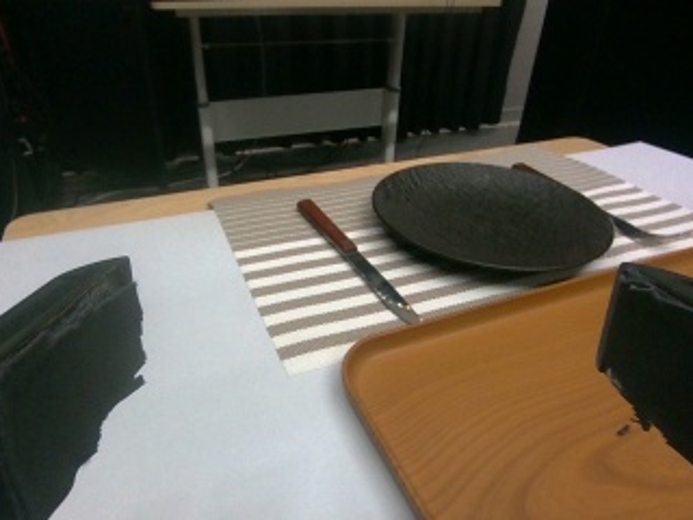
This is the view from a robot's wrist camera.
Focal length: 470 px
Where in the image do you see the tray, and how far from the camera (in centimeters)?
Answer: 505,399, 26.7 centimetres
Is there a black plate in view?
Answer: Yes.
